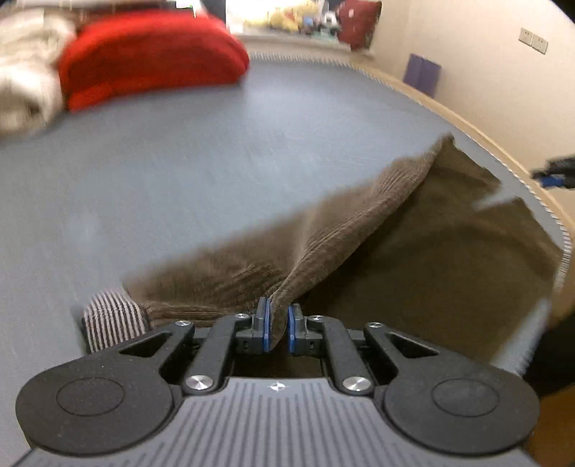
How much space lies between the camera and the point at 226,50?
606 mm

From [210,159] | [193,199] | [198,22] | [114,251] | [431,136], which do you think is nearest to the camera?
[114,251]

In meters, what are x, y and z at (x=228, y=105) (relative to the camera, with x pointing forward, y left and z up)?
(0.619, 0.145, 0.356)

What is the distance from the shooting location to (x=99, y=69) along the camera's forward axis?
0.48 m

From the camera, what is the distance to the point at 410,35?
118.2cm

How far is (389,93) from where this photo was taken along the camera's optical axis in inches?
41.14

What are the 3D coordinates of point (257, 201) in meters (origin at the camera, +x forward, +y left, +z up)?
(0.370, 0.038, 0.057)

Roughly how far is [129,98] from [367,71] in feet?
4.21

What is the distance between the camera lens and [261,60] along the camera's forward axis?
1106 mm

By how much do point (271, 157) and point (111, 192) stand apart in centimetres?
28.1

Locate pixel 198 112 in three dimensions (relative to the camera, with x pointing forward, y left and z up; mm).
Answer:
(566, 206, 312)

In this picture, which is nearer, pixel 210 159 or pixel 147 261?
pixel 147 261

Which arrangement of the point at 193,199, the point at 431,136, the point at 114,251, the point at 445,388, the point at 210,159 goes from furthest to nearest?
1. the point at 431,136
2. the point at 210,159
3. the point at 193,199
4. the point at 114,251
5. the point at 445,388

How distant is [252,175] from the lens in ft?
1.35

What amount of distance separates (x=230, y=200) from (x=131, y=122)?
0.39m

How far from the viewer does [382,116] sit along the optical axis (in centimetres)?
76.1

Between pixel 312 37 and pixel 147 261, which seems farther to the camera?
pixel 312 37

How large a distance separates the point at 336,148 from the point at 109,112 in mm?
606

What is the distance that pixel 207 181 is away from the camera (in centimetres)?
38.8

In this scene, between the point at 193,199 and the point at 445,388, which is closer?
the point at 445,388

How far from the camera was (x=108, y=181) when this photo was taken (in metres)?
0.36

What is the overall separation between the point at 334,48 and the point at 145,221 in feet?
5.04

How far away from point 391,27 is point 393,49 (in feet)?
0.55
